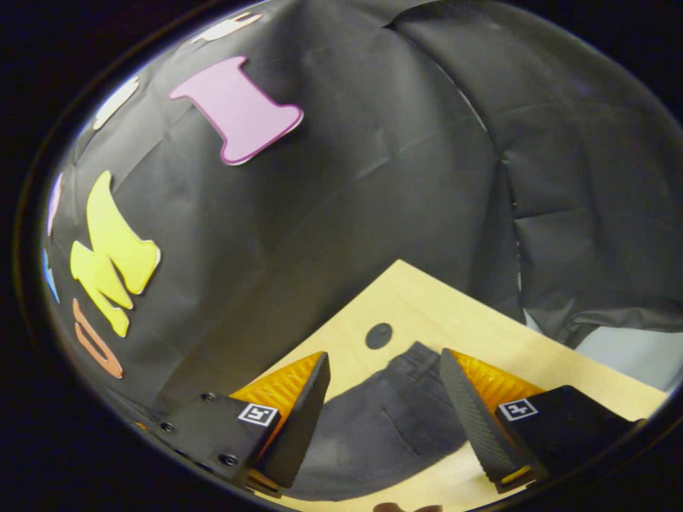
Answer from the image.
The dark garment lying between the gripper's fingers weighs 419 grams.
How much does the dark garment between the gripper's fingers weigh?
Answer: 419 grams
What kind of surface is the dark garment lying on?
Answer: It is lying on a light wood-coloured surface.
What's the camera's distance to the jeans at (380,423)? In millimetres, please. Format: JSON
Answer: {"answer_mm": 213}
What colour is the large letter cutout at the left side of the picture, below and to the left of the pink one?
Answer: Yellow
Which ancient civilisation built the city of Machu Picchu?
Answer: The Inca
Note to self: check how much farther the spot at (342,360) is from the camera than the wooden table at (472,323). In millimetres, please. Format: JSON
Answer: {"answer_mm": 117}
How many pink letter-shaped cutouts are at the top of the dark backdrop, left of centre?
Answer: There is one.
